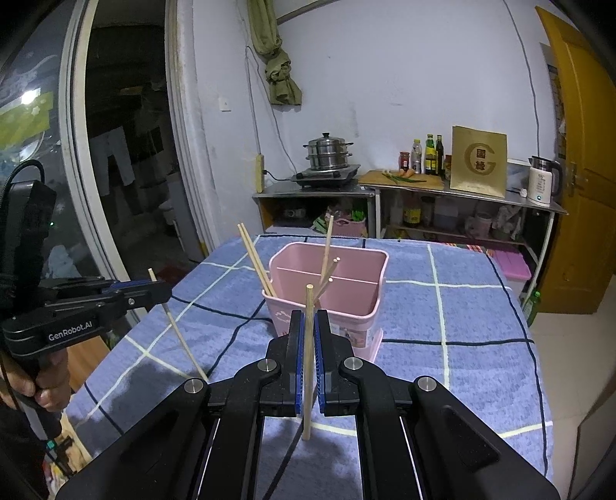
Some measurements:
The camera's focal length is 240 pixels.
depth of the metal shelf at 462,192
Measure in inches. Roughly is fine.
36

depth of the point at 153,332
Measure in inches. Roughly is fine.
16

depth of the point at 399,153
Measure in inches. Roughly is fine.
54

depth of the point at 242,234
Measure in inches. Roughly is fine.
11

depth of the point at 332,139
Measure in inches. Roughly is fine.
49

